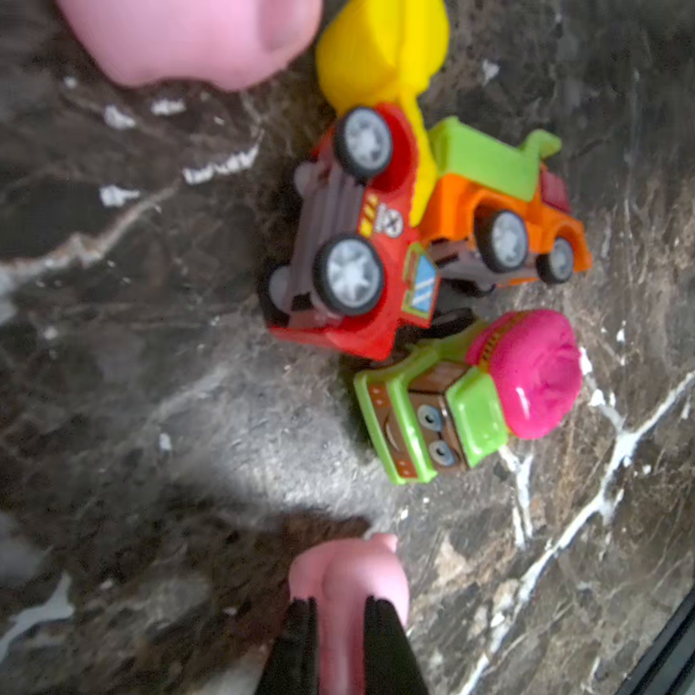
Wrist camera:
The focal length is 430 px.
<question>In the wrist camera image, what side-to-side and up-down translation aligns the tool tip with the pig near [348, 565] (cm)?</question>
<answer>Right by 0.1cm, then up by 1.1cm.</answer>
